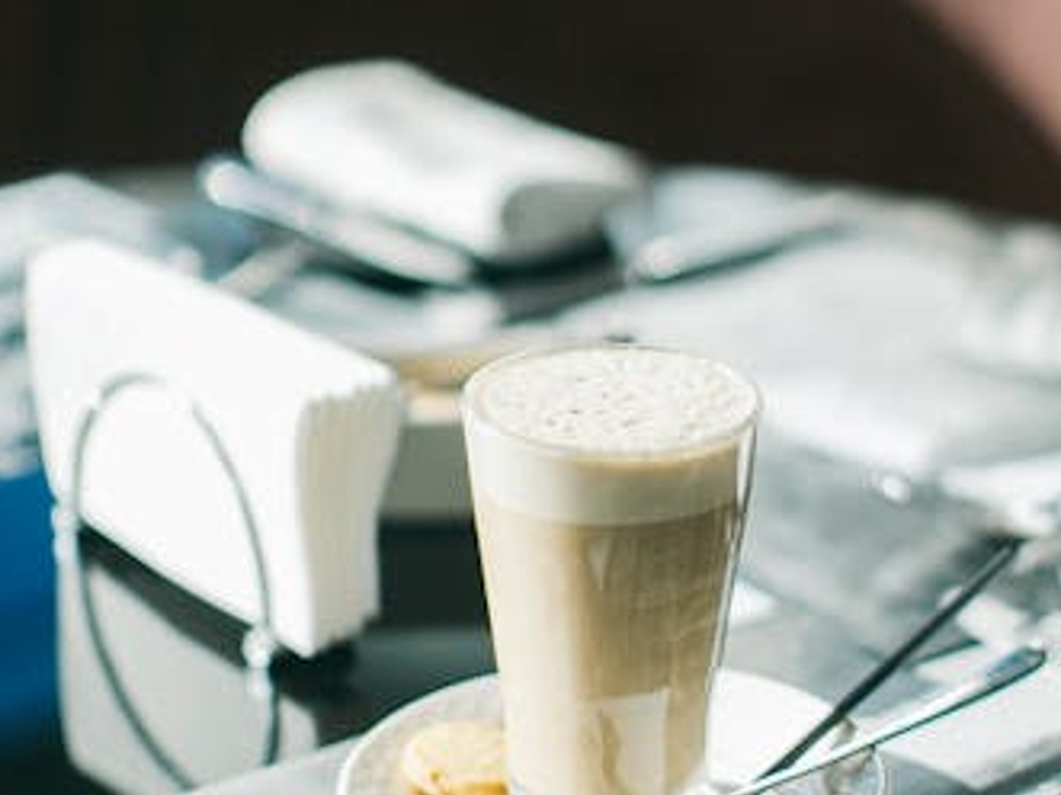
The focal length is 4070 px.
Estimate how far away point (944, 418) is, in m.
1.459
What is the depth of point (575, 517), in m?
1.097
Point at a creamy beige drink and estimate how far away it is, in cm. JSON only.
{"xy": [607, 575], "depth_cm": 110.0}
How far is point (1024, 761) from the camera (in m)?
1.172
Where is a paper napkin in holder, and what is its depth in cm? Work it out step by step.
Location: (213, 440)
Edge pixels: (33, 264), (376, 597)
Apparent size = √((376 − 33)² + (597 − 264)²) = 478 px
Real size ≈ 14.8 cm
Depth = focal length × real size / apparent size = 4070 × 14.8 / 478 = 126.0 cm
